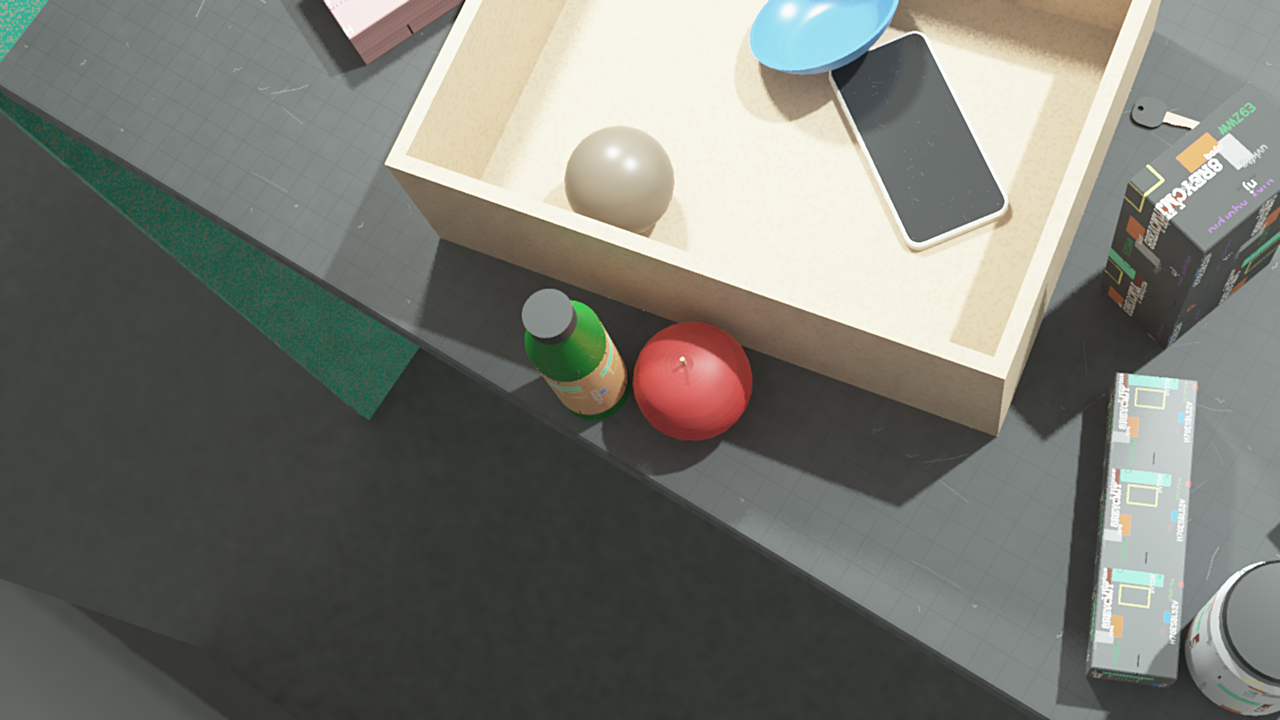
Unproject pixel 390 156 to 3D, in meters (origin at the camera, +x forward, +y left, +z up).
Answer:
(1.013, 0.155, 0.127)

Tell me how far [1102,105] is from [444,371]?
1.258 metres

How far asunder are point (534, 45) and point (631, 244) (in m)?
0.238

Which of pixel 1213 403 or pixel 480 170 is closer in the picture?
pixel 1213 403

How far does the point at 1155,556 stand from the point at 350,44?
66.2 centimetres

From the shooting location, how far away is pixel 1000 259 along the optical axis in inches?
41.19

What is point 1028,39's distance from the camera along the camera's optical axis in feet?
3.579

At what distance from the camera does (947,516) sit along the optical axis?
1003mm

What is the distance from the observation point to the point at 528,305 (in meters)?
0.941

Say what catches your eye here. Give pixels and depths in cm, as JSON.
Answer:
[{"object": "phone", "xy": [918, 141], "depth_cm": 107.3}, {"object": "bowl", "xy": [817, 32], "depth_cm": 111.0}]

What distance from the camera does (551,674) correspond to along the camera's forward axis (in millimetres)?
1931

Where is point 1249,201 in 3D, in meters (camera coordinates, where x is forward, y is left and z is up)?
(0.864, -0.324, 0.084)

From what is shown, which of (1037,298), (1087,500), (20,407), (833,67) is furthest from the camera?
(20,407)

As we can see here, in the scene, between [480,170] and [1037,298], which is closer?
[1037,298]

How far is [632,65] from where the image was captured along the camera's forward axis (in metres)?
1.137

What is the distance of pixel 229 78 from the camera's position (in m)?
1.194

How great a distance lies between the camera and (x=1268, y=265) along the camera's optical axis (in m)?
1.018

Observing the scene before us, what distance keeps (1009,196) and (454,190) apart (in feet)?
1.179
